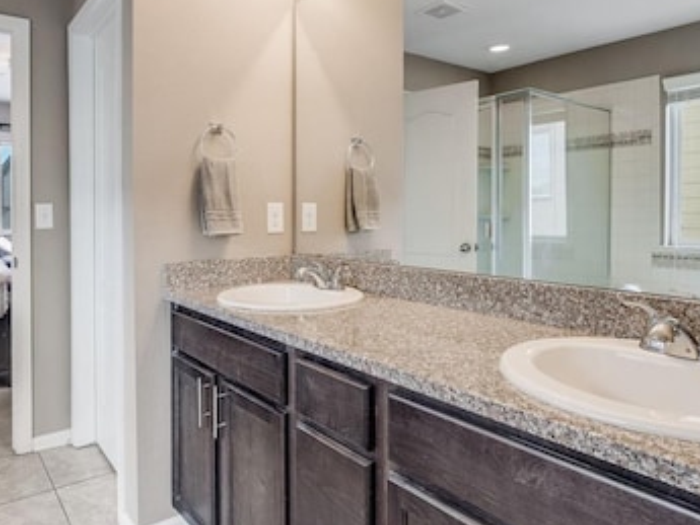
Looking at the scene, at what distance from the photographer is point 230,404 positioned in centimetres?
153

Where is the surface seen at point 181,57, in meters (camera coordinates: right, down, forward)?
(-0.60, -0.73, 1.72)

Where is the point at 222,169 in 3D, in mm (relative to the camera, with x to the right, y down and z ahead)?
(-465, -342, 1812)

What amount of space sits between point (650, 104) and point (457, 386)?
788 millimetres

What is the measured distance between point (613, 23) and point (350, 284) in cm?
115

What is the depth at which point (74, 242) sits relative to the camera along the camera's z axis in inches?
98.5

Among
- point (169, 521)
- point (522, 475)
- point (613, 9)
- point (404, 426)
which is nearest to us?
point (522, 475)

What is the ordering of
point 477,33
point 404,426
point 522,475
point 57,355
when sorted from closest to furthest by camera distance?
point 522,475 < point 404,426 < point 477,33 < point 57,355

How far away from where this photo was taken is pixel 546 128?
1.43m

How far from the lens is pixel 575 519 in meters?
0.81

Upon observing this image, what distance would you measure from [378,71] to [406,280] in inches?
29.1

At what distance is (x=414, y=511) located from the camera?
3.43ft

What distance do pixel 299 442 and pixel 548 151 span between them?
99 cm

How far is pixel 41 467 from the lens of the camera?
2.36 meters

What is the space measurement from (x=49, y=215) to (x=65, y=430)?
1076 millimetres

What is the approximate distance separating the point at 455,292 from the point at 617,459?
2.86 feet

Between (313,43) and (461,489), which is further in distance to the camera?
(313,43)

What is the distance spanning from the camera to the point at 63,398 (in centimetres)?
258

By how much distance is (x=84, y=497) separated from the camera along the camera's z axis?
214cm

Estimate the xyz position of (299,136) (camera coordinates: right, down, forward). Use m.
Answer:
(-0.21, -0.52, 2.05)

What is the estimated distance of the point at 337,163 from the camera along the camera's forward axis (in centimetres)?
195

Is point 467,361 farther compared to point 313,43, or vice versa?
point 313,43

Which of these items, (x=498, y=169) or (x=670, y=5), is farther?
(x=498, y=169)
